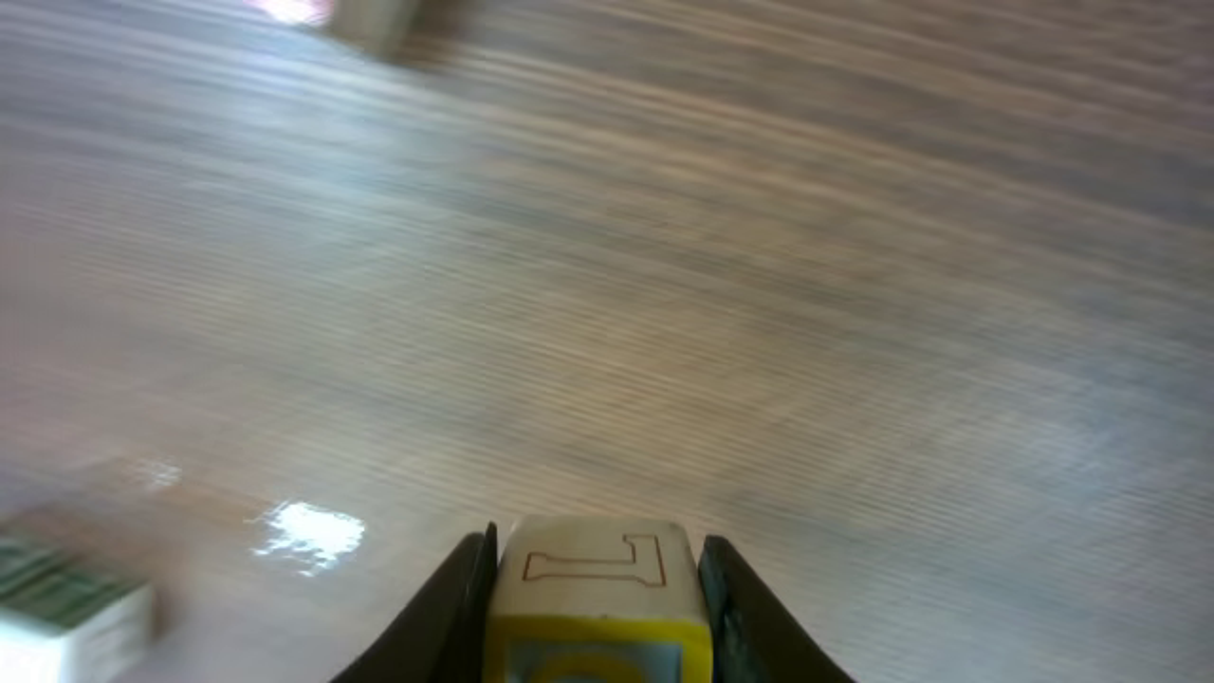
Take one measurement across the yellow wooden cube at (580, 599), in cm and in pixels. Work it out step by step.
True span ≈ 2.7 cm
Endpoints: (492, 599), (702, 599)
Span in pixels = 702 - 492 = 210 px
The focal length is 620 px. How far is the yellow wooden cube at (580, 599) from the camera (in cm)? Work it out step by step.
Depth = focal length · true span / span in pixels = 620 · 2.7 / 210 = 8.0 cm
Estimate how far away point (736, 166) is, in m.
0.150
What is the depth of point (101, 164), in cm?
17.4
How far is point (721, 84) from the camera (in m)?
0.147
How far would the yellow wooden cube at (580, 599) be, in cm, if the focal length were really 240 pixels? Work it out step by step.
Depth = focal length · true span / span in pixels = 240 · 2.7 / 210 = 3.1 cm
